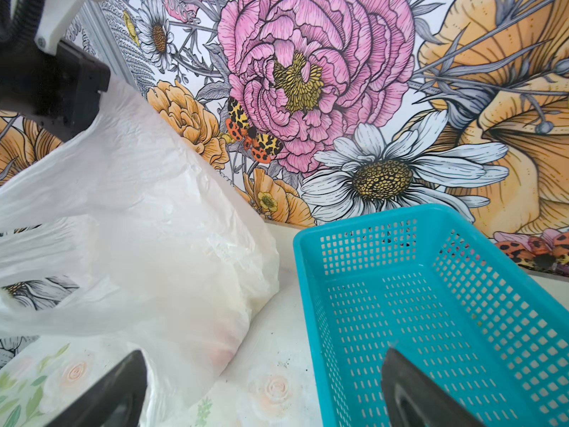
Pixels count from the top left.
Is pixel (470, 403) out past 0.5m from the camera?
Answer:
No.
